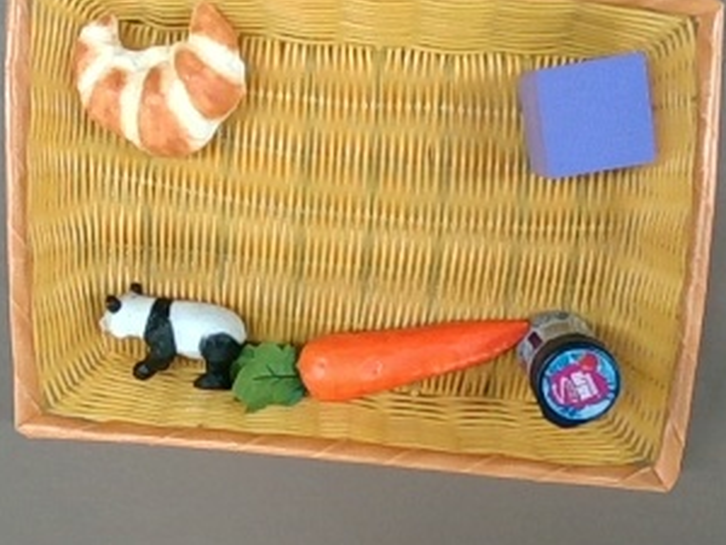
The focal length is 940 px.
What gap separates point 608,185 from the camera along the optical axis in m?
0.575

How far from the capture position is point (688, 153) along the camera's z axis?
52.4 centimetres

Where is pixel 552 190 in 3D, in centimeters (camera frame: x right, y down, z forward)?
(11.7, -5.1, 58.2)

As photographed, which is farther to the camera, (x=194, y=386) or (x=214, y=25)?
(x=194, y=386)

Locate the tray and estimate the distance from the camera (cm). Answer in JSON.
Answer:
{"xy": [671, 412], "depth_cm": 53.9}

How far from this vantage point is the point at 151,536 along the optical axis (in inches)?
24.83

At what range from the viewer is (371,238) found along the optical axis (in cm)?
59.2

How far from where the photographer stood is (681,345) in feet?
1.747

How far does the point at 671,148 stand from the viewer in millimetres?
537

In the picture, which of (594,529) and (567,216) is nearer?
(567,216)

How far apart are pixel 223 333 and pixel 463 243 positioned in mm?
159

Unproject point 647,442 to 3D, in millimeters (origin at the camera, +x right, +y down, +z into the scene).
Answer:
(167, 100, 553)

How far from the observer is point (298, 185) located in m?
0.588

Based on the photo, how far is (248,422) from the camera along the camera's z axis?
1.855 ft

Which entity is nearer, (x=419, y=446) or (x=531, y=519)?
(x=419, y=446)

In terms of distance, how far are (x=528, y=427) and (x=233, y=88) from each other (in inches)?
10.70

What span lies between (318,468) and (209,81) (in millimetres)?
260
